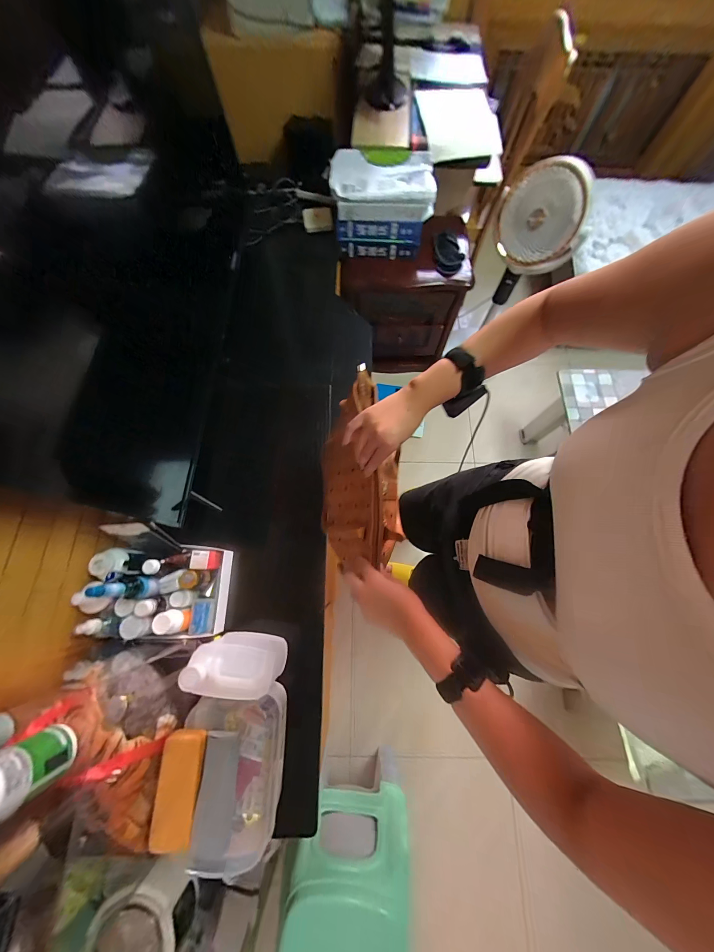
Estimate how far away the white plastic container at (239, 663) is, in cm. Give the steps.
Edges: (187, 662), (283, 671)
Physical size ≈ 19.7 cm
Apparent size = √((283 - 187)² + (671 - 662)²) = 96 px
Focal length ≈ 300 px
Distance = focal length × physical size / apparent size = 300 × 19.7 / 96 = 61.6 cm
